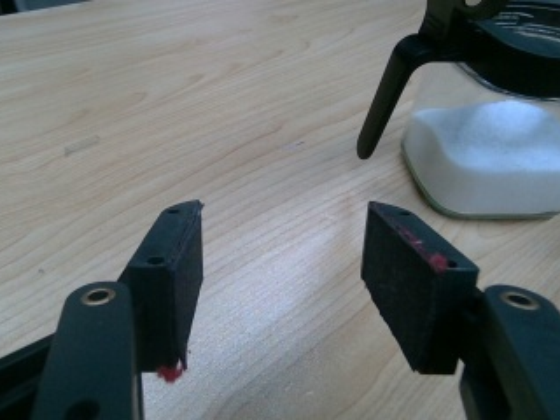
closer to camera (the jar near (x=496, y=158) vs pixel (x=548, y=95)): Pixel (x=548, y=95).
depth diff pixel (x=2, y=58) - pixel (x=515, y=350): 9 inches.
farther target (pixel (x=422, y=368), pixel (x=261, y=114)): Pixel (x=261, y=114).
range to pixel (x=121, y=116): 10 inches.
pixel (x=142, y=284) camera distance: 3 inches.
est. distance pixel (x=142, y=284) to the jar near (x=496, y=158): 6 inches.
